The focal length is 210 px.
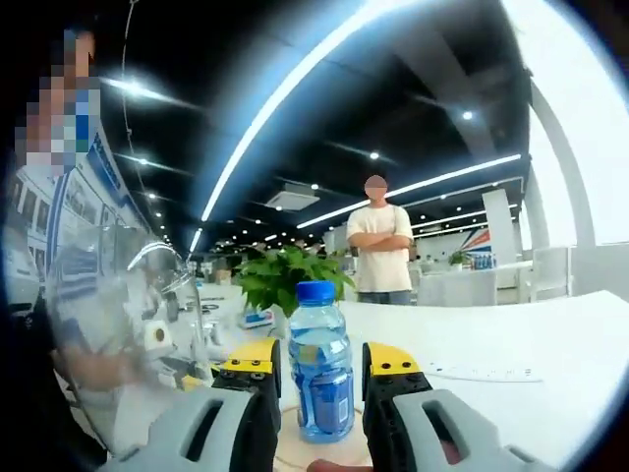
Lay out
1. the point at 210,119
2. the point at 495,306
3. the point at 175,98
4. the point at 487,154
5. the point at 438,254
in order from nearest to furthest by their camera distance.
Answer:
the point at 495,306, the point at 175,98, the point at 210,119, the point at 487,154, the point at 438,254

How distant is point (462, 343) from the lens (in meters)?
0.422

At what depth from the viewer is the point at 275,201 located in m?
4.340

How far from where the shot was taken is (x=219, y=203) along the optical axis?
430.0 cm

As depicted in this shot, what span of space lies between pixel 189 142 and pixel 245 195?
6.093 ft

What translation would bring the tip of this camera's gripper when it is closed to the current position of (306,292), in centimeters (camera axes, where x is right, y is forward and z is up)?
(-2.7, 7.6, 0.4)

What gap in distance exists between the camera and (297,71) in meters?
1.373

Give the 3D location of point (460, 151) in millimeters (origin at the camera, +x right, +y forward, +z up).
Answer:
(2304, 2669, 1499)

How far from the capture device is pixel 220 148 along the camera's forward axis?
2636 millimetres

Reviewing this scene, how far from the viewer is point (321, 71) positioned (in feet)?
5.400

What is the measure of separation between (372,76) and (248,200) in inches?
139.51

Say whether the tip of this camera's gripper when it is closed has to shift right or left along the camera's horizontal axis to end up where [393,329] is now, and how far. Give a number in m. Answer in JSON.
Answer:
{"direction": "right", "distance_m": 0.245}

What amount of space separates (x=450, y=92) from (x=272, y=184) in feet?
11.159

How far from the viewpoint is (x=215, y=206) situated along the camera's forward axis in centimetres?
441.5

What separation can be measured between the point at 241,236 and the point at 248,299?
197.31 inches

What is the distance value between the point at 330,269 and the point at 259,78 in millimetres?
2177

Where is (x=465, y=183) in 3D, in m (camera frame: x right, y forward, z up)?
(3.120, 3.626, 1.274)

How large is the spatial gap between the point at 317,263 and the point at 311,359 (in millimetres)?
465

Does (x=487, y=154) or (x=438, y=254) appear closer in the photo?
(x=487, y=154)

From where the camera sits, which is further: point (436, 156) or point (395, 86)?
point (436, 156)

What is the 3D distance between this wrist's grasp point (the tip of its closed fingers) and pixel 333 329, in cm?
7.1

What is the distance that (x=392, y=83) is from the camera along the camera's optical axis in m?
1.734

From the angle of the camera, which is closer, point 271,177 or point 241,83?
point 241,83

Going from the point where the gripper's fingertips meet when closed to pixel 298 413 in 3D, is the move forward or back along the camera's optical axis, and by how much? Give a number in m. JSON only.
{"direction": "forward", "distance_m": 0.071}

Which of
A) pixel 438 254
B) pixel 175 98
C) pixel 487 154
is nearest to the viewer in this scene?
pixel 175 98

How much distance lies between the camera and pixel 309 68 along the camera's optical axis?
134.3 centimetres

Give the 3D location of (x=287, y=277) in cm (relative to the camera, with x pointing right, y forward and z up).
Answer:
(-10.2, 60.3, -10.6)
